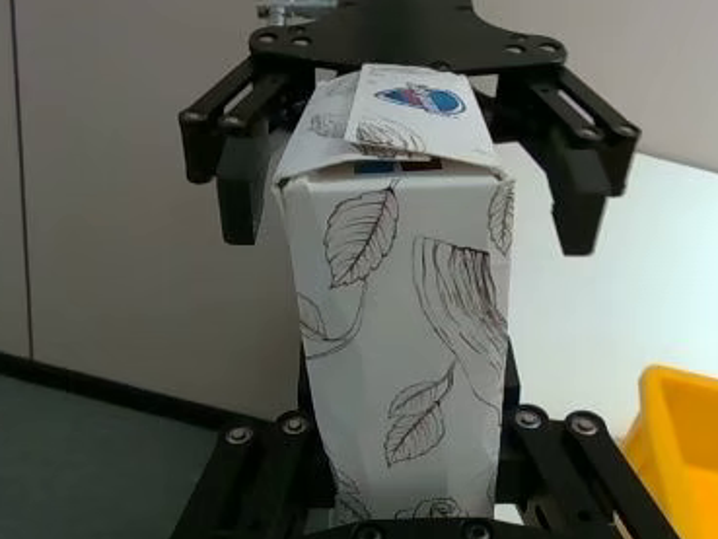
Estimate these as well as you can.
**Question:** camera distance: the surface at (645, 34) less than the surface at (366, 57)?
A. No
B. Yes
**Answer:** A. No

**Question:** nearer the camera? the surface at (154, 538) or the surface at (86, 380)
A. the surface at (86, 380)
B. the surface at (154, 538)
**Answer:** B. the surface at (154, 538)

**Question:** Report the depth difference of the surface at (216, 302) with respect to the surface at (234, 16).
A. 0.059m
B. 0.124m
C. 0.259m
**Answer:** C. 0.259m

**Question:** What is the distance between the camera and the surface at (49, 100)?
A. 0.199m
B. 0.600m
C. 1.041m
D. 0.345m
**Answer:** C. 1.041m

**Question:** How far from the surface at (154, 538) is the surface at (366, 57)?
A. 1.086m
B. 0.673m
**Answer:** A. 1.086m

